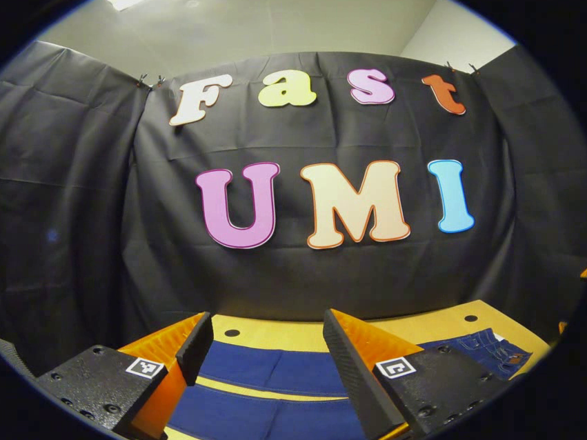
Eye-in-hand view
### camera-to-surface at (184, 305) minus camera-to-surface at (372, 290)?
13.5 cm

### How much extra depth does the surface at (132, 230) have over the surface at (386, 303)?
11.4 cm

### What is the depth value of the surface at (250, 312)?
77.6 cm

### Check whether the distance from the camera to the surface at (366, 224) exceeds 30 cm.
yes

